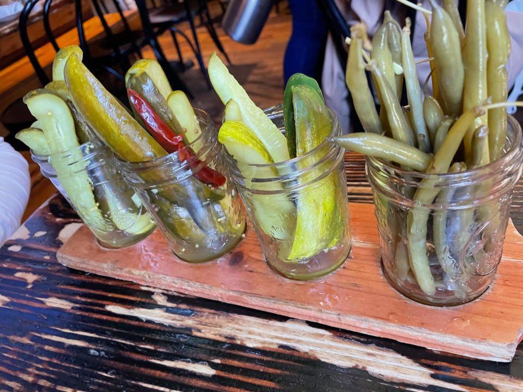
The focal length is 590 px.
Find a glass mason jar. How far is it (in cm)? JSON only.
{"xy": [298, 206], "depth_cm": 32.3}
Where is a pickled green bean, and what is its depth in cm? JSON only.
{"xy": [428, 198], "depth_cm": 27.5}
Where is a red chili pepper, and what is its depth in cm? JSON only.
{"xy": [171, 140], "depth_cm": 34.4}
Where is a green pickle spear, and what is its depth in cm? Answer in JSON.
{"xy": [133, 139], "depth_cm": 33.9}
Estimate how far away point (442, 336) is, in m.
0.304
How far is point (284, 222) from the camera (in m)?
0.337
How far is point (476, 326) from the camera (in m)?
0.303
